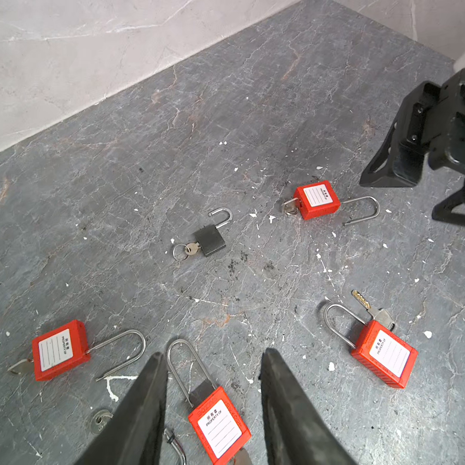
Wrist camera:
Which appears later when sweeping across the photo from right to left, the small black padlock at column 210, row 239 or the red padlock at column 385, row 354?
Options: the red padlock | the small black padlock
the small black padlock

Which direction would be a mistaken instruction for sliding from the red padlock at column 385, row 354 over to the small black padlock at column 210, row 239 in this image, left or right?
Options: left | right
right

